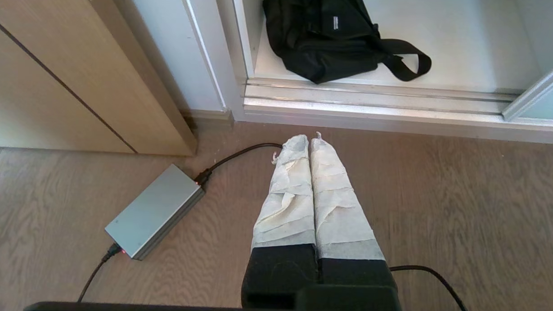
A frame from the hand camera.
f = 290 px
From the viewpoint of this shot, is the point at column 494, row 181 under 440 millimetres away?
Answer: no
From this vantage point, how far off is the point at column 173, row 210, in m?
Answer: 0.683 metres
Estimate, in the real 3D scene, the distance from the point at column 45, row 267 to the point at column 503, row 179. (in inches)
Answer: 45.9 inches
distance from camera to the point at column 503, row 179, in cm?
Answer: 74.5 centimetres
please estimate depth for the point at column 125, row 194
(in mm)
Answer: 768 millimetres
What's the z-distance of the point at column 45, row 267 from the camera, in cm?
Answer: 69.8 centimetres
